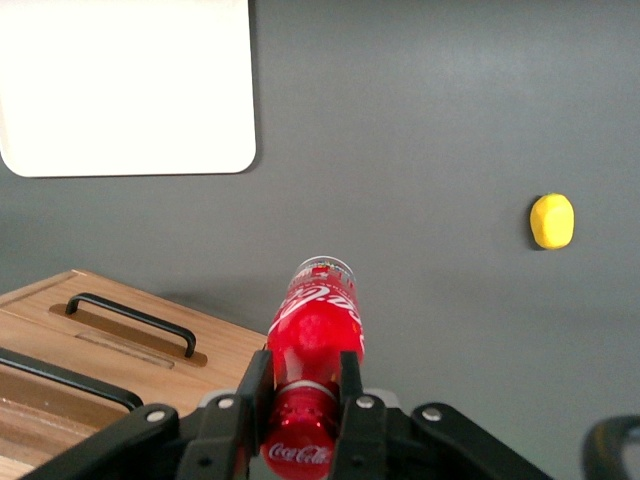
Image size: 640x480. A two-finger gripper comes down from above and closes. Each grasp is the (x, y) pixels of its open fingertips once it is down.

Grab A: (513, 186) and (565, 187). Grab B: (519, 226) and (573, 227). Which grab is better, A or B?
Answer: B

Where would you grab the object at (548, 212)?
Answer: [[542, 249], [554, 189]]

